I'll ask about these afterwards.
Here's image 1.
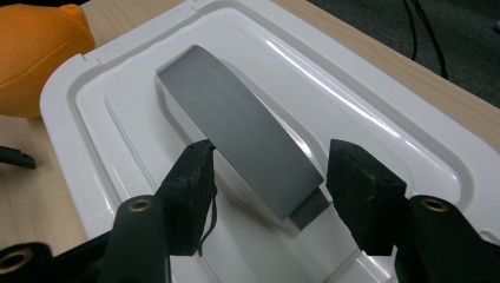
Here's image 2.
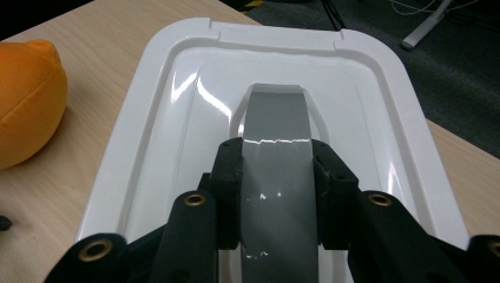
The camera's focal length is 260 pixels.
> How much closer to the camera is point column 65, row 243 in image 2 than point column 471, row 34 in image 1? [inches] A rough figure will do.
36 inches
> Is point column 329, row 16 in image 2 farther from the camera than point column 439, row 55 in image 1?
yes
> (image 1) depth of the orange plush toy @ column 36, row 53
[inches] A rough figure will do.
~10 inches
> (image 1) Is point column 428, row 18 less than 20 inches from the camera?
no
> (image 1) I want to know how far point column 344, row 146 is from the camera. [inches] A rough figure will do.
~4 inches
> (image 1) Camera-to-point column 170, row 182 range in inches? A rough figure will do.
~3 inches
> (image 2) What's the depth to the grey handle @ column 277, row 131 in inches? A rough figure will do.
~4 inches
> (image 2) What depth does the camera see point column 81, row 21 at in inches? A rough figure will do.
~16 inches
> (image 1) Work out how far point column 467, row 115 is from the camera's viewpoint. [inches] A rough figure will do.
~11 inches
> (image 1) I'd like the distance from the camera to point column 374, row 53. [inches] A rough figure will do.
~13 inches
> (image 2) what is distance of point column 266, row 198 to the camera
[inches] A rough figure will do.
~3 inches
